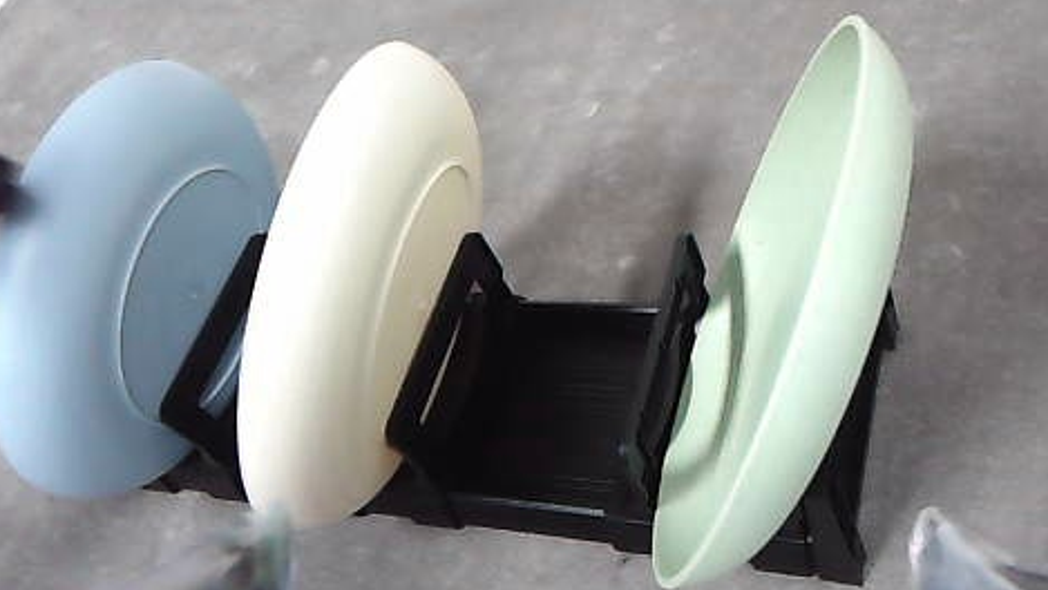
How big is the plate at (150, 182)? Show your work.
Real size ≈ 18.4 cm
Edges: (42, 488), (190, 69)
Size in pixels = sqrt((190 - 42)^2 + (488 - 69)^2) = 444 px
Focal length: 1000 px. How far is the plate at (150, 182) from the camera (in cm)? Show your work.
Distance from the camera = focal length * real size / size in pixels = 1000 * 18.4 / 444 = 41.4 cm
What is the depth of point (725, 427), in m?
0.419
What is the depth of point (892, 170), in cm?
26.3
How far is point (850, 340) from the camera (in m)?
0.257
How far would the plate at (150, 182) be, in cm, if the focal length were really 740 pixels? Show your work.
Distance from the camera = focal length * real size / size in pixels = 740 * 18.4 / 444 = 30.7 cm
